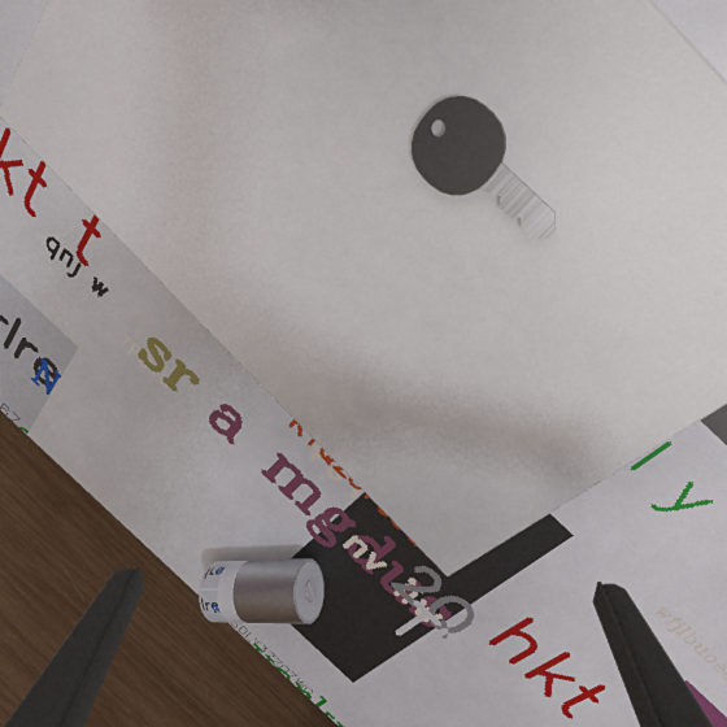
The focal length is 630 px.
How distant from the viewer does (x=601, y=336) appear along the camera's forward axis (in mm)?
160

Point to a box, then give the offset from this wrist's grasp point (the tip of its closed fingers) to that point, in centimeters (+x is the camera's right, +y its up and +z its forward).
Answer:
(396, 269), offset (0.8, 6.9, 4.6)

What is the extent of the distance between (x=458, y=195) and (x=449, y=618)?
251 millimetres

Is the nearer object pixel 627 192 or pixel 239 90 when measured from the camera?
pixel 627 192

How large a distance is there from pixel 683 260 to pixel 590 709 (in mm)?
273

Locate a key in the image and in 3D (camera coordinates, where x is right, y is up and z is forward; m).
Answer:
(475, 161), at (0.027, 0.049, 0.152)

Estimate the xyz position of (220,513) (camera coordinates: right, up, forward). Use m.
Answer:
(-0.082, -0.086, 0.364)

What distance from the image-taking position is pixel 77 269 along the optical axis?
335mm

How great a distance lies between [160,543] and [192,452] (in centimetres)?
7.6

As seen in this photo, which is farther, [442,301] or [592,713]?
[592,713]

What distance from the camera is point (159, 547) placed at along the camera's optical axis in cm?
39.1

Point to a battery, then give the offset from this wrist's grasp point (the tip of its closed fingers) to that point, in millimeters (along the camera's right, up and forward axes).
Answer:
(262,591), offset (-54, -76, 207)

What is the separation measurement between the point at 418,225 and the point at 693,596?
0.229 m

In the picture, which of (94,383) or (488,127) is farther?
(94,383)

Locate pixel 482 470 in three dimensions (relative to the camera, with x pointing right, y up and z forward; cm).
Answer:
(3.5, -3.1, 18.5)

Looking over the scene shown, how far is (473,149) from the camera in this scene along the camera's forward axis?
152 millimetres

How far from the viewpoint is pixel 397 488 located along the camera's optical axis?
197 millimetres

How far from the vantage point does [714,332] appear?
0.496 feet

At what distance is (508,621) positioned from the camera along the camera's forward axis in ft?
1.063

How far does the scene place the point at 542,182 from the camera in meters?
0.152
